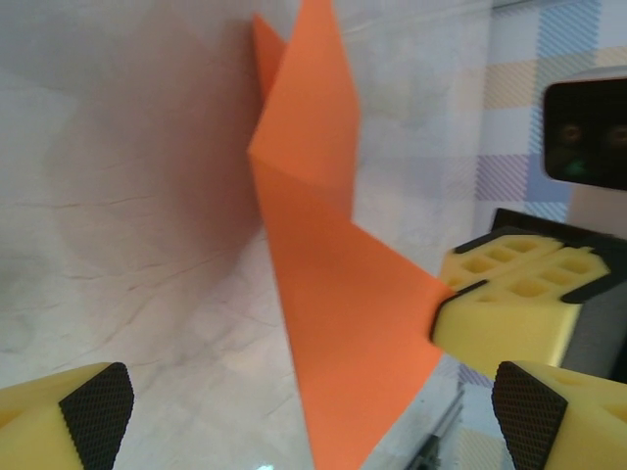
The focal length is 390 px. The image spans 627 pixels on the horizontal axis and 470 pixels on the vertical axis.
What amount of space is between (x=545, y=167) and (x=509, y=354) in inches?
3.77

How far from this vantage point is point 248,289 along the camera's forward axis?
0.192 m

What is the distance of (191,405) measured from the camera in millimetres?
167

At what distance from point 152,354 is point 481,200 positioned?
2.227 ft

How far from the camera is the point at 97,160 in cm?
12.5

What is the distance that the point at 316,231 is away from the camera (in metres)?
0.106

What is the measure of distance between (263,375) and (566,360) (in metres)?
0.143

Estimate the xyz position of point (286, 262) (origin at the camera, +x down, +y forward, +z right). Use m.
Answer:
(0.007, 0.108, -0.006)

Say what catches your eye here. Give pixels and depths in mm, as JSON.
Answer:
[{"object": "sheet", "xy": [333, 295], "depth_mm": 111}]

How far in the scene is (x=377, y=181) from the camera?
12.43 inches

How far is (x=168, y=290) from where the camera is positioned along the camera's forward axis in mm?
152

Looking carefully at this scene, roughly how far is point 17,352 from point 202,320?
70mm

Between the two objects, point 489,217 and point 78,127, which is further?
point 489,217

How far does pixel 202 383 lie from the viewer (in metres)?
0.171

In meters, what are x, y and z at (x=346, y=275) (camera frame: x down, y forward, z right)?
(0.011, 0.110, 0.011)

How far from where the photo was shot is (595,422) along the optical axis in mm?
62

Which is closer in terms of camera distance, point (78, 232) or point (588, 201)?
point (78, 232)

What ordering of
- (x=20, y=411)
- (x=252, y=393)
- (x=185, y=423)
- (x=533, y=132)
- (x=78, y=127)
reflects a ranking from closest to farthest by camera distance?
(x=20, y=411), (x=78, y=127), (x=185, y=423), (x=252, y=393), (x=533, y=132)
